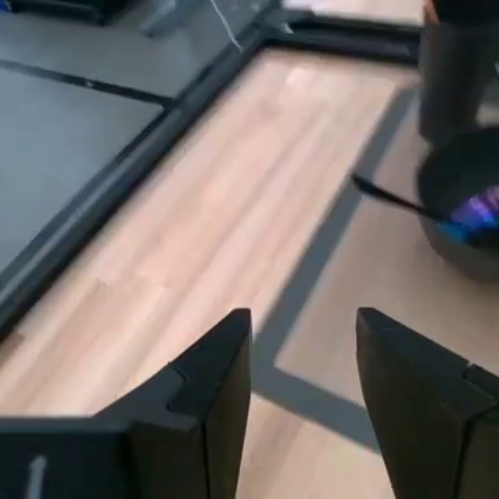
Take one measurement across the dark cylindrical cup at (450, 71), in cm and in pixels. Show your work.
Physical size ≈ 6.4 cm
Edges: (421, 71), (495, 73)
Size in the image = √((495 - 421)² + (73 - 71)²) = 74 px
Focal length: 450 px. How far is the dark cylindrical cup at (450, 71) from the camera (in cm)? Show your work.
Depth = focal length · physical size / size in the image = 450 · 6.4 / 74 = 38.9 cm
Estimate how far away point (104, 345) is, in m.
0.39
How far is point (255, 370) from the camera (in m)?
0.35
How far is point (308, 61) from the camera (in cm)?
60.3
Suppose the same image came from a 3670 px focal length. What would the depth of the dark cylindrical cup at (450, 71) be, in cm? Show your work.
Depth = focal length · physical size / size in the image = 3670 · 6.4 / 74 = 317.4 cm
